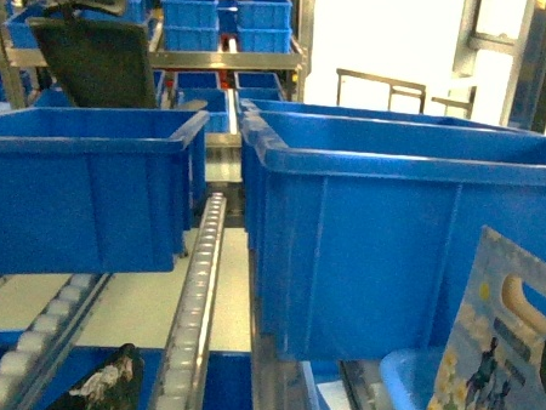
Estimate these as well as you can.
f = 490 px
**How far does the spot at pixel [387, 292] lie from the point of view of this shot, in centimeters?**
37.4 cm.

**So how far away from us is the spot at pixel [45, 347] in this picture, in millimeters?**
476 mm.

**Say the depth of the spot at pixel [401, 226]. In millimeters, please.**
356 mm.

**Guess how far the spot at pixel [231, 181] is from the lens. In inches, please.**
43.0 in.

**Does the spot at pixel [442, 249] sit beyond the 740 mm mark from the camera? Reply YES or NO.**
NO.

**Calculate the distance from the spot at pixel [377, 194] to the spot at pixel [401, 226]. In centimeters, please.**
3.2 cm.

